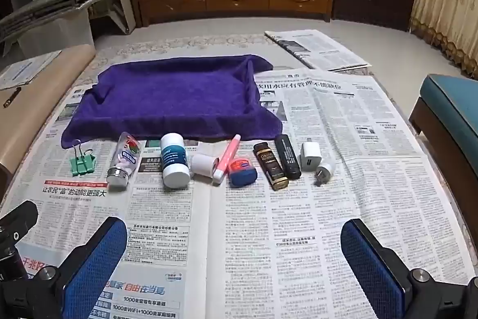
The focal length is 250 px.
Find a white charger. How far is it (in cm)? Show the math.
Position in the image: (309, 157)
Edges: (310, 139), (310, 170)
Span in pixels = 170 - 139 = 31 px
Real span ≈ 4.4 cm
Depth = focal length * real span / span in pixels = 250 * 4.4 / 31 = 35.5 cm
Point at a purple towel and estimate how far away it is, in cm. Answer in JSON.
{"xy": [196, 98], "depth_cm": 46.0}
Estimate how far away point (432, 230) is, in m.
0.257
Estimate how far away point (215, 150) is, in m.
0.374
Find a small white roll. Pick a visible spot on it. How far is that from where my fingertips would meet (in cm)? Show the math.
Where the fingertips would meet: at (235, 217), depth ≈ 12.9 cm
Small white roll: at (203, 164), depth ≈ 32.4 cm
Ahead = object depth - fingertip depth = 32.4 - 12.9 = 19.5 cm
Right of the fingertips ≈ -4.1 cm
Down from the fingertips ≈ -1.5 cm
Distance = sqrt(ahead^2 + right^2 + down^2) = sqrt(19.5^2 + (-4.1)^2 + (-1.5)^2) = 20.0 cm
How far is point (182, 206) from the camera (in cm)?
30.8
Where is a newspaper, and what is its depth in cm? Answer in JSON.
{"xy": [225, 279], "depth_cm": 24.2}
